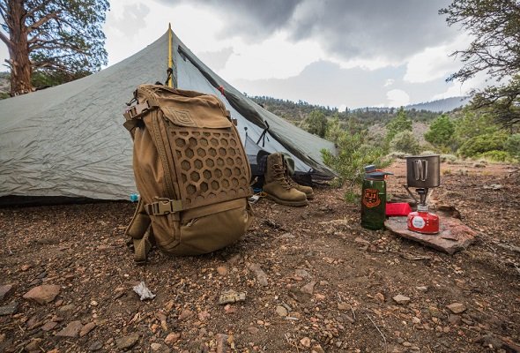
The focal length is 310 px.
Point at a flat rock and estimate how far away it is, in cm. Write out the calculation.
Location: (440, 240)
Edge pixels: (385, 226), (474, 239)
Span in pixels = sqrt((474 - 385)^2 + (239 - 226)^2) = 90 px
Actual span ≈ 30.2 cm
Depth = focal length * actual span / span in pixels = 310 * 30.2 / 90 = 104.0 cm
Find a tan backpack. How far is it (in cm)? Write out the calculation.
Location: (186, 173)
Edge pixels: (172, 88), (196, 254)
Span in pixels = sqrt((196 - 172)^2 + (254 - 88)^2) = 168 px
Actual span ≈ 46.5 cm
Depth = focal length * actual span / span in pixels = 310 * 46.5 / 168 = 85.8 cm
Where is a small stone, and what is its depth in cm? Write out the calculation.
Location: (43, 294)
Edge pixels: (24, 297), (60, 289)
Span in pixels = sqrt((60 - 24)^2 + (297 - 289)^2) = 37 px
Actual span ≈ 9.1 cm
Depth = focal length * actual span / span in pixels = 310 * 9.1 / 37 = 76.2 cm
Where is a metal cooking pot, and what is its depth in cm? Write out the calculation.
Location: (423, 171)
Edge pixels: (406, 175), (440, 167)
Span in pixels = sqrt((440 - 406)^2 + (175 - 167)^2) = 35 px
Actual span ≈ 11.2 cm
Depth = focal length * actual span / span in pixels = 310 * 11.2 / 35 = 99.2 cm
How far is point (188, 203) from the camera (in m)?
0.80
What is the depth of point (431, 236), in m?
1.02
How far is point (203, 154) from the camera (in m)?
0.86
